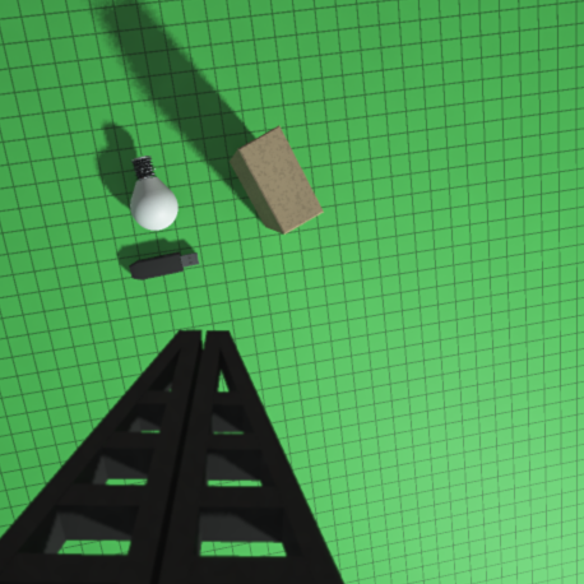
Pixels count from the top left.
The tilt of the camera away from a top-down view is 15°.
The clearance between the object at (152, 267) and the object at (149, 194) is 1.9 centimeters.
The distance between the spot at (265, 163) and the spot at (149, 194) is 8.6 centimeters.
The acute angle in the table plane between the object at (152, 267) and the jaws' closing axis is 12°.
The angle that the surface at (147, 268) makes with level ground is 1°.
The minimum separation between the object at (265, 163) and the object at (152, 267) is 5.1 centimeters.
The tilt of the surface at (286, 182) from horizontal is 0°.
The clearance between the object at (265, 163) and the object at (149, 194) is 4.4 centimeters.
